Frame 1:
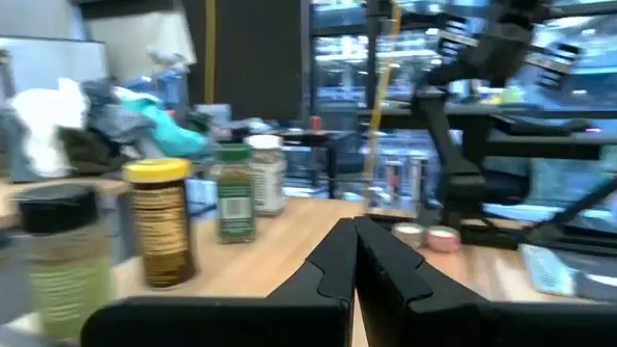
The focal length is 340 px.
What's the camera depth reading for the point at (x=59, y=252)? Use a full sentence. Looking through the camera, the point at (x=59, y=252) is about 8 in away.
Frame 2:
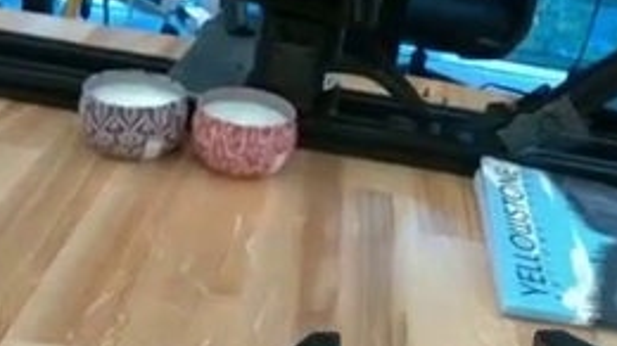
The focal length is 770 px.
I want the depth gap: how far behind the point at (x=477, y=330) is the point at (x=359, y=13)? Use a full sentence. Relative to the point at (x=477, y=330), the point at (x=359, y=13) is further back by 5 in.
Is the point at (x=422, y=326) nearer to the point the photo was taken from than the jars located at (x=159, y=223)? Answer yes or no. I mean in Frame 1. yes
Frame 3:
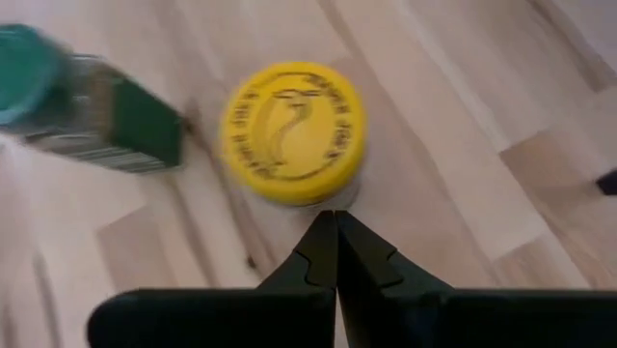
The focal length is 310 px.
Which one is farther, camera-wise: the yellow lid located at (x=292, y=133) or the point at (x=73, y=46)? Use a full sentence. Out of the yellow lid located at (x=292, y=133) and the point at (x=73, y=46), the one further from the camera is the point at (x=73, y=46).
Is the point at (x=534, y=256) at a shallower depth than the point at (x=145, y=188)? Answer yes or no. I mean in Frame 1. no
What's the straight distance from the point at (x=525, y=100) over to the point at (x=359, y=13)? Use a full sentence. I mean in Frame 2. The segment joining the point at (x=525, y=100) and the point at (x=359, y=13) has a length of 5 in.
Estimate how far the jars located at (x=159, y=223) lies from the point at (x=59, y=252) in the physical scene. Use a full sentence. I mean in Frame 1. The point at (x=59, y=252) and the jars located at (x=159, y=223) are 3 in apart.
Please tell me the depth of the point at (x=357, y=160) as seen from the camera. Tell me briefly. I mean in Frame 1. The depth at the point at (x=357, y=160) is 116 in.
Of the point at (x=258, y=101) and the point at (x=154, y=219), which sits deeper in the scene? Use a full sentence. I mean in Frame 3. Between the point at (x=258, y=101) and the point at (x=154, y=219), the one lying at greater depth is the point at (x=154, y=219).
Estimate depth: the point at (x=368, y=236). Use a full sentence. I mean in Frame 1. The point at (x=368, y=236) lies at roughly 3 in from the camera.
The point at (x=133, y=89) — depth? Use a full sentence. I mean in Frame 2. The camera sees the point at (x=133, y=89) at a depth of 19 in.
